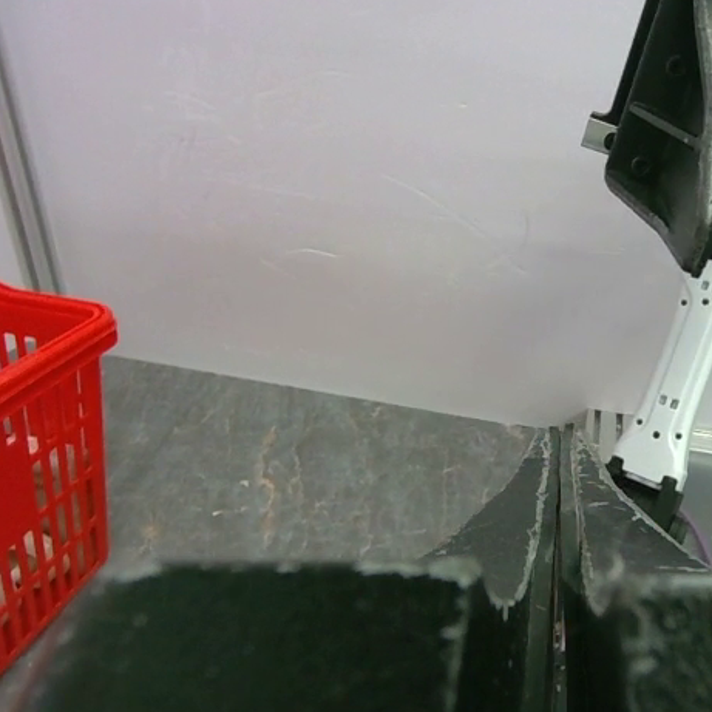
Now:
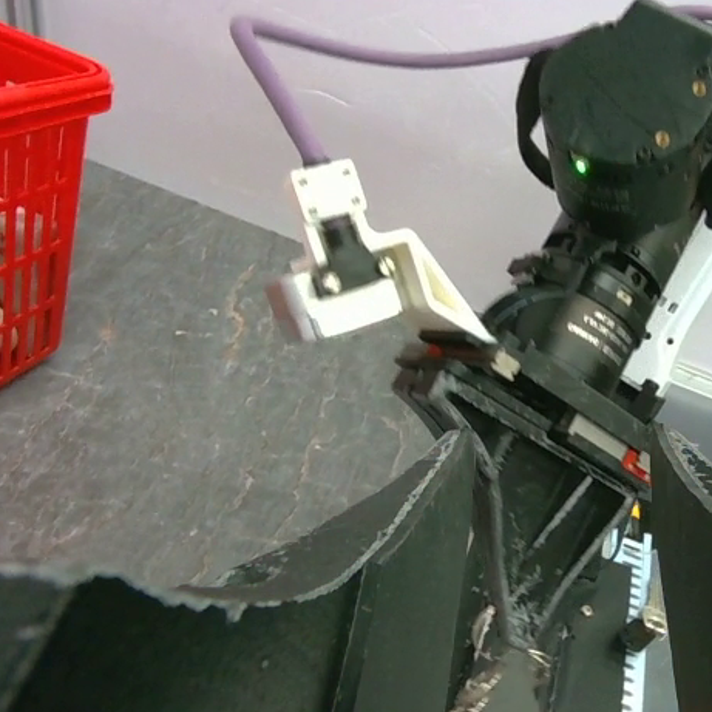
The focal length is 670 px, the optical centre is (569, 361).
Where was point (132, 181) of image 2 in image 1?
[152, 367]
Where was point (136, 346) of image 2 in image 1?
[178, 537]
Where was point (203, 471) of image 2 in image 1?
hidden
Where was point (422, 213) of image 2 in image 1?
[423, 339]
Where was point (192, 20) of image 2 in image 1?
[181, 212]
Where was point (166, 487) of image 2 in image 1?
hidden
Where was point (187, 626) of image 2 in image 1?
on the gripper
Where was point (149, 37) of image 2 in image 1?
[146, 234]
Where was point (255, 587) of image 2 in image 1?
on the gripper
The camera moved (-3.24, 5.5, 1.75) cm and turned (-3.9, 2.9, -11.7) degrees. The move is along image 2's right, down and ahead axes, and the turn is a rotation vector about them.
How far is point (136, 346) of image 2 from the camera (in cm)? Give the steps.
In image 1: (178, 537)
Lens distortion: small
With the camera's turn undone = (178, 537) rotated by (3.9, -2.9, 11.7) degrees = (112, 407)
Parallax in y = 407 - 346 = 61 px
Pixels from centre = 407 - 361 = 46 px
Depth = (focal length × move down - pixels from centre × move ahead) / parallax = (670 × 5.5 - 46 × 1.75) / 61 = (3685 - 80.5) / 61 = 3604.5 / 61 = 59.1 cm
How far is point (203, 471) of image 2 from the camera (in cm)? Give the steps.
In image 1: hidden, so can't triangulate
Depth ≈ 51.0 cm
